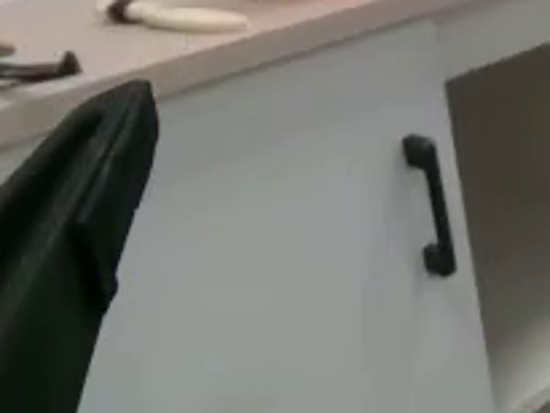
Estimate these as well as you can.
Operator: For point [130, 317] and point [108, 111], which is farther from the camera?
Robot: point [130, 317]
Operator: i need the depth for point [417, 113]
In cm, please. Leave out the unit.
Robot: 59.9
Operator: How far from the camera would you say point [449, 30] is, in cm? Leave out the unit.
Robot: 59.9
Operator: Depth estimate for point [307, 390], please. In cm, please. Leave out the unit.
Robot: 59.3
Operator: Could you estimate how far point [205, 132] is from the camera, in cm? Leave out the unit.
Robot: 52.3
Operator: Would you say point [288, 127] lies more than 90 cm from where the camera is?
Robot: No.
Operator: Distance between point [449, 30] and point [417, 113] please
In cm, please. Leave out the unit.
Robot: 6.3
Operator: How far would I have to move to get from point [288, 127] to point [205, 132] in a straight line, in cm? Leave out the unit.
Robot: 5.5
